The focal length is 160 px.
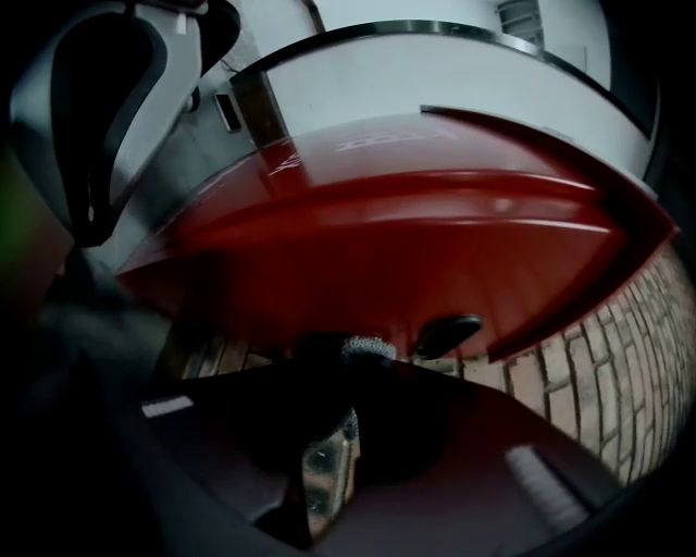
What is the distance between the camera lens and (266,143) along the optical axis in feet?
1.723

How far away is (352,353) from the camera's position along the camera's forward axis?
9.5cm

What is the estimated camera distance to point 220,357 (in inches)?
9.14

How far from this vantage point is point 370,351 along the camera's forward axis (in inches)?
3.75

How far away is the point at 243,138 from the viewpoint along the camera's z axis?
0.471 meters

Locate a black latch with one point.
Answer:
(446, 333)

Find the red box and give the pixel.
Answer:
(436,240)
